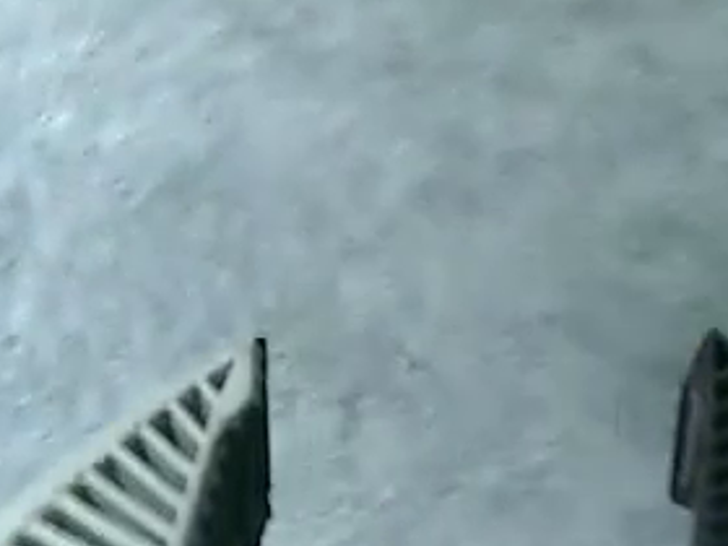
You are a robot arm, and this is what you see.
### From the viewpoint of this shot, is the point at (131, 349) under 50 centimetres away? Answer in JSON.
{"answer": true}

### How far from the camera would you say the point at (128, 510) is? I need it in centimetres. Answer in JSON.
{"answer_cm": 10.0}

### What's the distance to the point at (677, 521) from the camera position? I need it in centimetres. Answer in JSON.
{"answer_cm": 20.1}

### the point at (115, 526) further from lens than the point at (646, 417)
Answer in JSON.
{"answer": false}

### From the camera, how far is the point at (282, 383)? I need it in centimetres. Answer in JSON.
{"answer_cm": 22.4}

